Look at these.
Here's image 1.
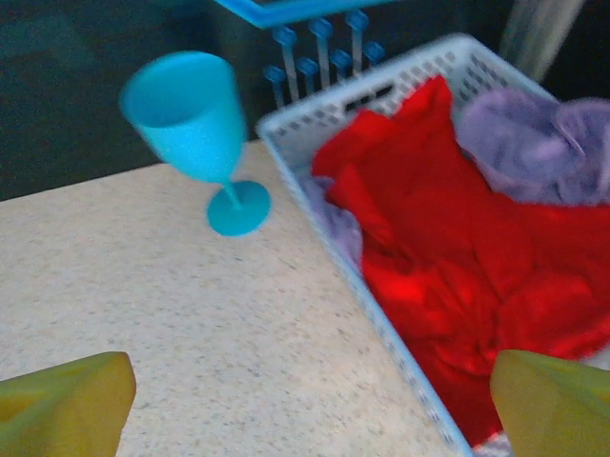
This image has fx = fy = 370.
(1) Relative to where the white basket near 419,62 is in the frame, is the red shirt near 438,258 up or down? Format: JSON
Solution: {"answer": "down"}
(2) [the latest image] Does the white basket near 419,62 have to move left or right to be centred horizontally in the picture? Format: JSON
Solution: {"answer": "left"}
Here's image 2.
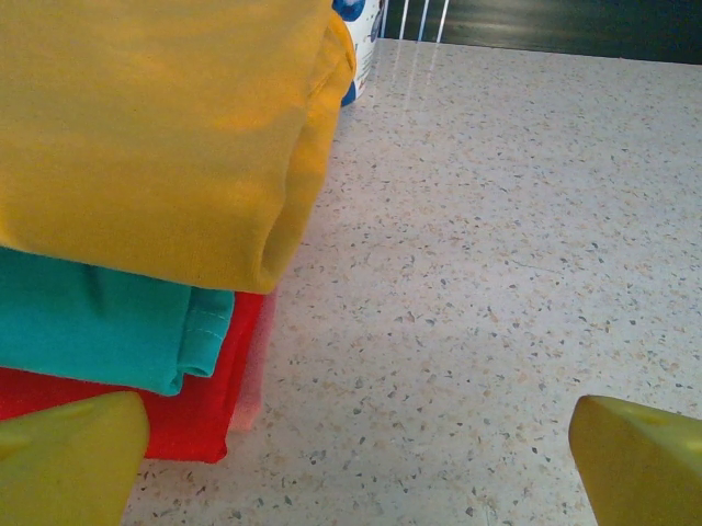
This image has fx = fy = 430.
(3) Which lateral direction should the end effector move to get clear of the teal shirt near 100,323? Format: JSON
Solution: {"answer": "right"}
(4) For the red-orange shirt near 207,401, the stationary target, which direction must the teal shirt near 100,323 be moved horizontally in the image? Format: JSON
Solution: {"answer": "right"}
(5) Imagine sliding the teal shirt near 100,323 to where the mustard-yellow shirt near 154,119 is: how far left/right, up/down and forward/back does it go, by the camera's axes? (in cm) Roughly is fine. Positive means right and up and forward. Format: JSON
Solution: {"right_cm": 2, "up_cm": 5, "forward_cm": -1}
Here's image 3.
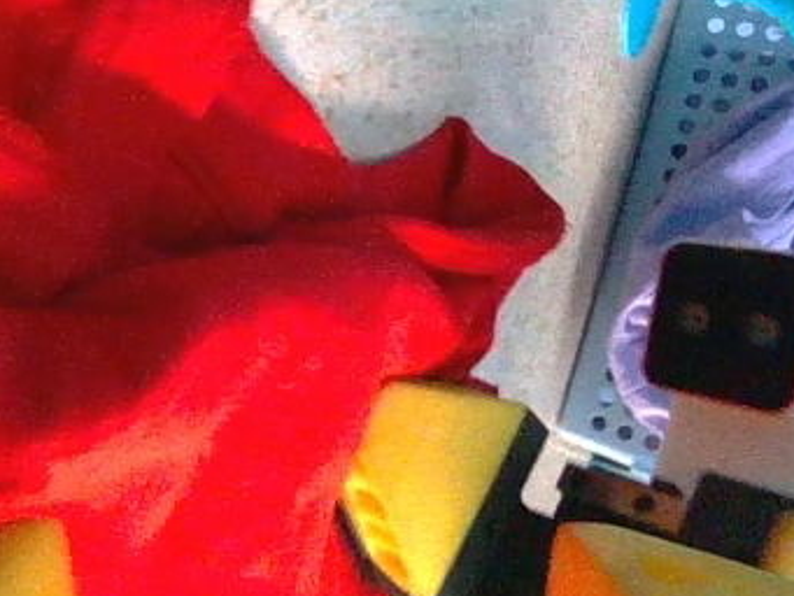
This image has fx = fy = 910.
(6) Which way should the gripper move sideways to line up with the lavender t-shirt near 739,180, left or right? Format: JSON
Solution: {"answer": "right"}
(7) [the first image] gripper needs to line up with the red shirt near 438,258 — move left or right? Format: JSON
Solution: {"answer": "right"}
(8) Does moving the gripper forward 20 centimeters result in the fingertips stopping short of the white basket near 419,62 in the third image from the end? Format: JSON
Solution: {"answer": true}
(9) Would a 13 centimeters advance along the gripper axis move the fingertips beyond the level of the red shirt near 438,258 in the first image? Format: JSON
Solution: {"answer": false}
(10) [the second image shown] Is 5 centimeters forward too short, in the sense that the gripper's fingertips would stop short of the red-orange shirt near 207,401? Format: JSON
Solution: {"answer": false}
